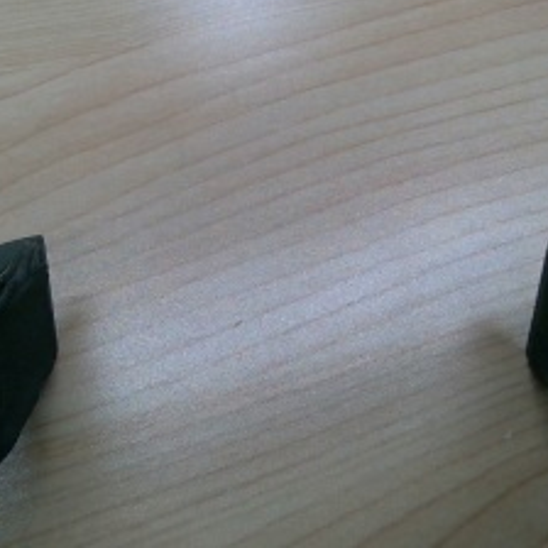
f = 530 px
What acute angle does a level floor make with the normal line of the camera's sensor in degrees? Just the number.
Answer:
67
